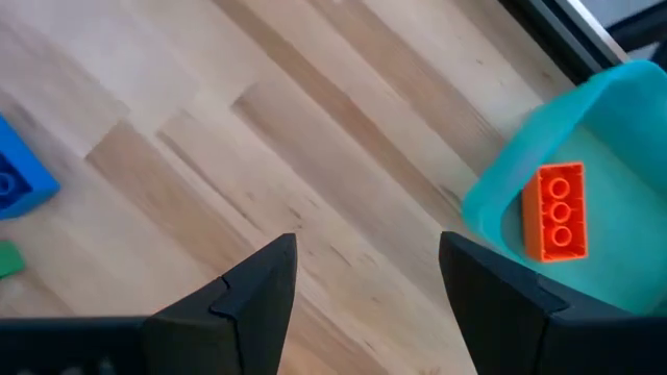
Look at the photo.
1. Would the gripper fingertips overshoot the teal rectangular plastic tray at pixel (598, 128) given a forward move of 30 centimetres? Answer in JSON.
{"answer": true}
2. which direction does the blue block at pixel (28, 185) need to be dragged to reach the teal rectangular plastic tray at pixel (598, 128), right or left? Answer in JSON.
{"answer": "right"}
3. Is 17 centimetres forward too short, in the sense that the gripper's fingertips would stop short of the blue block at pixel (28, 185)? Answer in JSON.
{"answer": false}
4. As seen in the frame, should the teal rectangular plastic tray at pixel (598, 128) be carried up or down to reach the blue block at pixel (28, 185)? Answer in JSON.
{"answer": "down"}
